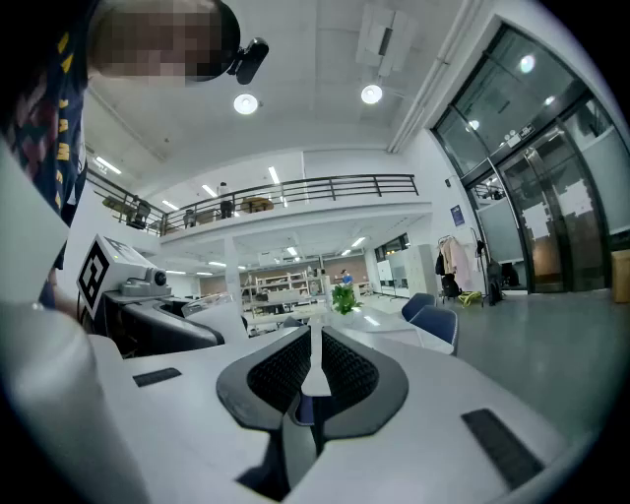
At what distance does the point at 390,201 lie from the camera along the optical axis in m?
3.434

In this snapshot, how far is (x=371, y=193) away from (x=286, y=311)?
438.8 cm

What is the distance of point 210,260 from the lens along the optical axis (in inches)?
185.89

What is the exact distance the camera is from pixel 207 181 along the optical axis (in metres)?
4.360

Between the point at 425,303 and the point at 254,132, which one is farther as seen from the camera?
the point at 254,132

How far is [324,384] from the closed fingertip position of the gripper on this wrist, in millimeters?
562

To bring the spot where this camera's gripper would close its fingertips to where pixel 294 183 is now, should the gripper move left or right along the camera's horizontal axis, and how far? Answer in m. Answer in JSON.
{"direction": "left", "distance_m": 0.526}

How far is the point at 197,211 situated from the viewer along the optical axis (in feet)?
12.080

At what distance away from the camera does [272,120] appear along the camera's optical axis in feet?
11.324

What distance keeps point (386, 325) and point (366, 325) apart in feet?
0.464

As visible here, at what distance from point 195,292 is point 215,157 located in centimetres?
507.5

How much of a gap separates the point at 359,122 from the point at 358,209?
320.3 cm

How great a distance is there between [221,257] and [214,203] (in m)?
1.995

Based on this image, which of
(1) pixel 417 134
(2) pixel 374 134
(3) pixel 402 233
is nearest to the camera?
(1) pixel 417 134

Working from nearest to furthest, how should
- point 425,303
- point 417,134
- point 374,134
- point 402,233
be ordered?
point 425,303
point 417,134
point 374,134
point 402,233

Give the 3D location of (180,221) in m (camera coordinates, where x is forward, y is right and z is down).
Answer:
(3.570, -4.085, -0.970)

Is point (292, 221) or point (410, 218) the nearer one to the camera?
point (292, 221)

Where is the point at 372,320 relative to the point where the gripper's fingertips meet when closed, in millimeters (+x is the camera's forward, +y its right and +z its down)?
(918, 441, 449)

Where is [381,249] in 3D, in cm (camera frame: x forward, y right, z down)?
(628.2, 295.4, -18.8)

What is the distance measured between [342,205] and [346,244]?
8.687 feet

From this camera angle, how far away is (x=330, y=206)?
3.333 metres

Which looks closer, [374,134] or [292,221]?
[292,221]

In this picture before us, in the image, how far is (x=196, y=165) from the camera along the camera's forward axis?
11.946 ft

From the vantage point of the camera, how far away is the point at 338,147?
4033mm

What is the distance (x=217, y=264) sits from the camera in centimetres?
481.3

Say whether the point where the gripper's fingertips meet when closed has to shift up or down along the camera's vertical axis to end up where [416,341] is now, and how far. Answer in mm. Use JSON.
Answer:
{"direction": "down", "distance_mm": 348}

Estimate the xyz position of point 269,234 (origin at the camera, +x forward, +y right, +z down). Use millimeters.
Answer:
(3696, -1169, -487)
